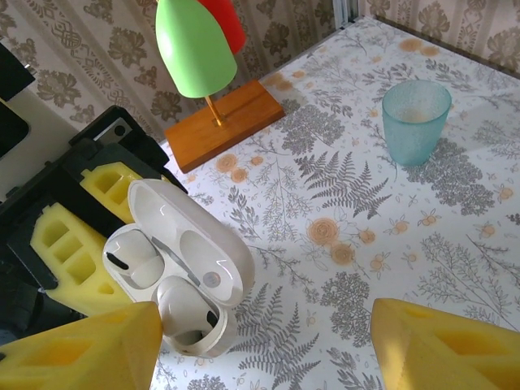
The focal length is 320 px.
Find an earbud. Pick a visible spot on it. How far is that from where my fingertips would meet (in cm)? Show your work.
Where the fingertips would meet: at (266, 315), depth ≈ 9.3 cm
Earbud: at (131, 253), depth ≈ 11.5 cm
Forward = object depth - fingertip depth = 11.5 - 9.3 = 2.2 cm
Right of the fingertips ≈ -4.9 cm
Down from the fingertips ≈ -1.4 cm
Distance = sqrt(forward^2 + right^2 + down^2) = sqrt(2.2^2 + (-4.9)^2 + (-1.4)^2) = 5.6 cm
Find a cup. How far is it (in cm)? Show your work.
Pixel: (416, 105)
Opposite edges: (396, 162), (423, 81)
Size in pixels = sqrt((423 - 396)^2 + (162 - 81)^2) = 85 px
Actual size ≈ 10.9 cm
Distance from the camera = focal length * actual size / size in pixels = 320 * 10.9 / 85 = 41.0 cm
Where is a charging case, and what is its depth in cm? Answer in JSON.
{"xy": [201, 252], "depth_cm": 10.3}
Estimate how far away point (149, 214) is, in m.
0.114
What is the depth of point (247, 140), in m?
0.571
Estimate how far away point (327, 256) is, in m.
0.410
